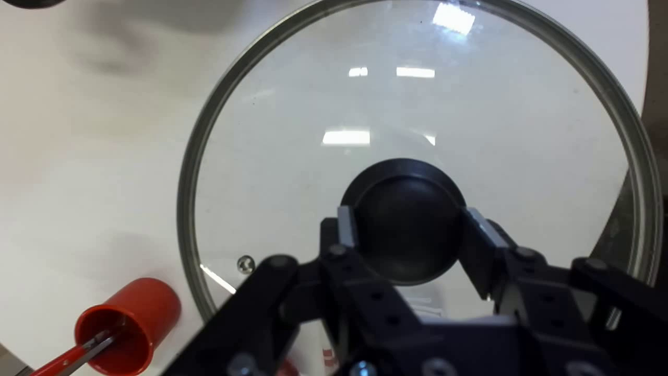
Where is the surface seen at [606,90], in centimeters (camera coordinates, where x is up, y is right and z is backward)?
(5.3, 14.9, -20.9)

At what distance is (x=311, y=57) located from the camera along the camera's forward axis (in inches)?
9.03

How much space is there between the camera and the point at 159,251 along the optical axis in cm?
48.8

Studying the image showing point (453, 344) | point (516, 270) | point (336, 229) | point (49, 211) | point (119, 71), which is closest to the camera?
point (453, 344)

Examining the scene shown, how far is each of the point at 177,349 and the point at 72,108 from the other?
1.099 feet

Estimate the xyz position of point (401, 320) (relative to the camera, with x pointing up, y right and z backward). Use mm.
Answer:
(-31, 16, -89)

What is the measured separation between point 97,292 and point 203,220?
1.245ft

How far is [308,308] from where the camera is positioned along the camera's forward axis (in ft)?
0.383

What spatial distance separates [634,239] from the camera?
0.690ft

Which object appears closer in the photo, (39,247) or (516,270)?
(516,270)

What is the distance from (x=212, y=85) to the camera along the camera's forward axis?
1.402 ft

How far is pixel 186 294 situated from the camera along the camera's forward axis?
0.500 meters

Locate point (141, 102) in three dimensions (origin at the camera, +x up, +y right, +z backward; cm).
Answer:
(9.9, -22.2, -44.1)

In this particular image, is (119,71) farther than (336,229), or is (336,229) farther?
(119,71)

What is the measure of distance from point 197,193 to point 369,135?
113 millimetres

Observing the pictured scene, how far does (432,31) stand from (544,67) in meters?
0.066

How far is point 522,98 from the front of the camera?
0.737 feet

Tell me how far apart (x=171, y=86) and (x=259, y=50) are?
25.1cm

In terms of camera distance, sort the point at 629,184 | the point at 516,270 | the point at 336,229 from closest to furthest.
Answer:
the point at 516,270 → the point at 336,229 → the point at 629,184

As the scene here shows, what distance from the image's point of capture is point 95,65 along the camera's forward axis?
0.436 meters

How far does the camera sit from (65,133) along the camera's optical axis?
463mm

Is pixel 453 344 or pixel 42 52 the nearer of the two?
pixel 453 344

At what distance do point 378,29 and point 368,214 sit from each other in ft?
0.396
